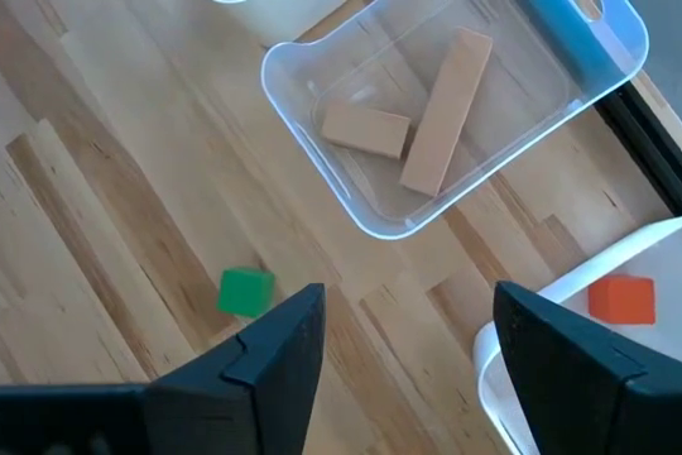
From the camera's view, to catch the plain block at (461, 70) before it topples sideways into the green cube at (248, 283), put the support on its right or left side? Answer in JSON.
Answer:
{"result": "left"}
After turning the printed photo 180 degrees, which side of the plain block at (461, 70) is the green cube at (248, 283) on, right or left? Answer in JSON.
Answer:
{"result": "right"}
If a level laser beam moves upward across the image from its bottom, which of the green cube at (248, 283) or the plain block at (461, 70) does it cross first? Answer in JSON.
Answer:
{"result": "the green cube"}
